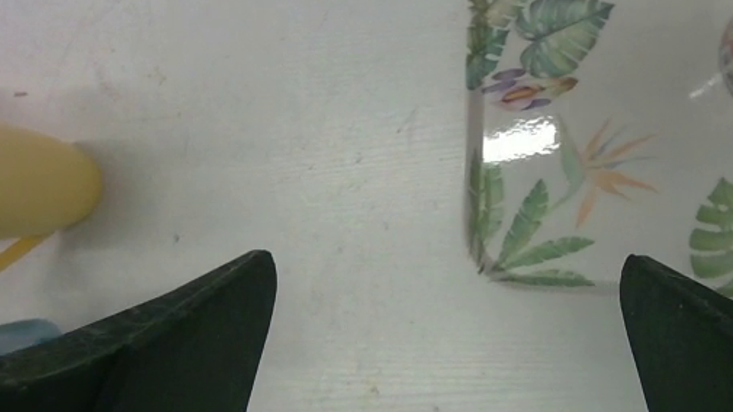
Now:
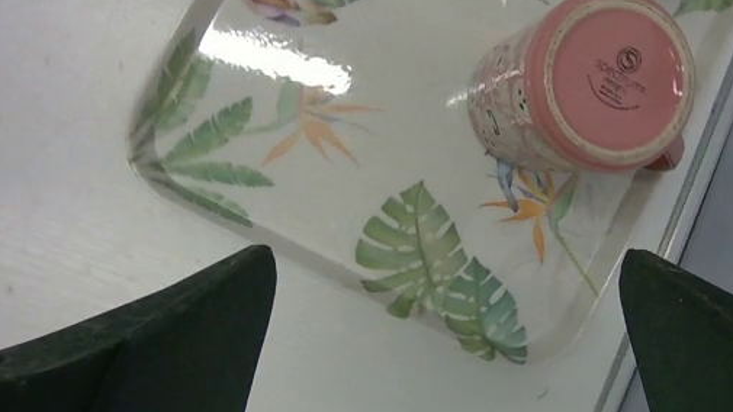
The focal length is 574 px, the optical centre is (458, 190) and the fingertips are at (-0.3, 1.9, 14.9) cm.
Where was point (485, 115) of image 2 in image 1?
out of view
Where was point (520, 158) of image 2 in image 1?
out of view
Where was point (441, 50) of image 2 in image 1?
[679, 55]
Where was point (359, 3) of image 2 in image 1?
[588, 57]
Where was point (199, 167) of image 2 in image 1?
[528, 255]
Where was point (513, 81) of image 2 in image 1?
out of view
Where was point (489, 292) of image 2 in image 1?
out of view
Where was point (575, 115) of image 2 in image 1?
out of view
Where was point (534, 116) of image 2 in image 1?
out of view
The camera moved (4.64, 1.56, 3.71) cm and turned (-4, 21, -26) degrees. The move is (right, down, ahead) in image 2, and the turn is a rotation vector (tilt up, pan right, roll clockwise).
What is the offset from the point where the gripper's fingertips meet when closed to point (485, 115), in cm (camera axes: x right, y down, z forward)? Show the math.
In image 1: out of view, so can't triangulate
Depth by eye ≈ 32.7 cm
Right of the camera = (x - centre x) * depth / focal length = (485 - 458) * 32.7 / 574 = 1.5 cm
Down from the camera = (y - centre y) * depth / focal length = (115 - 190) * 32.7 / 574 = -4.3 cm
From the fingertips = (right, down, depth) - fingertips = (1.5, -4.3, 32.7) - (-0.3, 1.9, 14.9) = (1.8, -6.2, 17.8) cm
Between the fingers? no
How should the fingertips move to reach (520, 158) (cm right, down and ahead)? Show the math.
In image 1: out of view, so can't triangulate
Depth by eye ≈ 33.3 cm
Right of the camera = (x - centre x) * depth / focal length = (520 - 458) * 33.3 / 574 = 3.6 cm
Down from the camera = (y - centre y) * depth / focal length = (158 - 190) * 33.3 / 574 = -1.9 cm
From the fingertips = (right, down, depth) - fingertips = (3.6, -1.9, 33.3) - (-0.3, 1.9, 14.9) = (3.9, -3.8, 18.4) cm
Between the fingers? no
